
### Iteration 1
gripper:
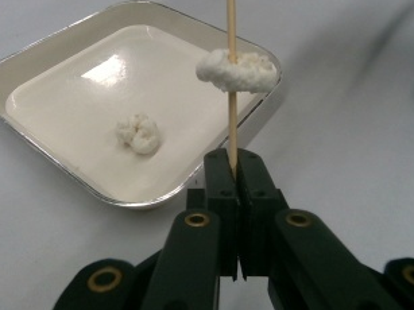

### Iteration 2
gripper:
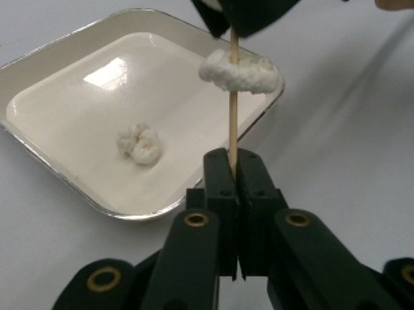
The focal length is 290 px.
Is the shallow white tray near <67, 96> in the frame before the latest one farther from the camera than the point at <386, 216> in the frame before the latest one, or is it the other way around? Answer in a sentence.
Given the shallow white tray near <67, 96> in the frame before the latest one and the point at <386, 216> in the frame before the latest one, the farther one from the lens is the shallow white tray near <67, 96> in the frame before the latest one.

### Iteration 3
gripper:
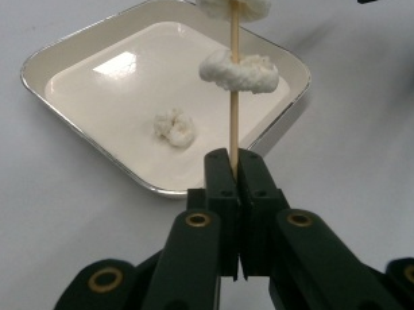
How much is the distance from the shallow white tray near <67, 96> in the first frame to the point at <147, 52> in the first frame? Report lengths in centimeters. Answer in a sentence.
In the real scene, the shallow white tray near <67, 96> in the first frame and the point at <147, 52> in the first frame are separated by 7.0 cm, point to point.
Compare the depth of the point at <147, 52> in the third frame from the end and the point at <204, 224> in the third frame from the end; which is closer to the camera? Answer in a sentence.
Of the point at <204, 224> in the third frame from the end and the point at <147, 52> in the third frame from the end, the one nearer the lens is the point at <204, 224> in the third frame from the end.
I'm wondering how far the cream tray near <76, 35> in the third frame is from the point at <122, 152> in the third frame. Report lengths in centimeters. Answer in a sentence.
A straight line from the point at <122, 152> in the third frame to the cream tray near <76, 35> in the third frame would be 9.9 cm long.
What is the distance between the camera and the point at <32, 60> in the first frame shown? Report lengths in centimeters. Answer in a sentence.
The point at <32, 60> in the first frame shown appears at a camera distance of 19.5 cm.
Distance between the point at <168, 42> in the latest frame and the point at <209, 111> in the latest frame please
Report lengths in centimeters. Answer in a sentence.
The point at <209, 111> in the latest frame lies at a distance from the point at <168, 42> in the latest frame of about 8.2 cm.
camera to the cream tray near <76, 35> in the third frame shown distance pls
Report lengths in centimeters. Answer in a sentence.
The cream tray near <76, 35> in the third frame shown appears at a camera distance of 20.2 cm.
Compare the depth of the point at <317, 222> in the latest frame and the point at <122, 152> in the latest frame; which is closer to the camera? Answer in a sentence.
Of the point at <122, 152> in the latest frame and the point at <317, 222> in the latest frame, the one nearer the lens is the point at <317, 222> in the latest frame.
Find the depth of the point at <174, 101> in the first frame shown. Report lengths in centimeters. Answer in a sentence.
From the lens, the point at <174, 101> in the first frame shown is about 19.3 cm away.
